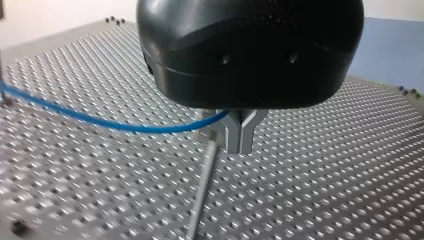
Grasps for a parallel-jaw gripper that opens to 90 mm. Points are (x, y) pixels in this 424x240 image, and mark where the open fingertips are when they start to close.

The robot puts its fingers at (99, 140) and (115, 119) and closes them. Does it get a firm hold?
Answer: Yes

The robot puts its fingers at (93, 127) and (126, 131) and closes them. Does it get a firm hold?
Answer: No

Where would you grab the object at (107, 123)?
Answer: [[107, 141], [115, 119]]

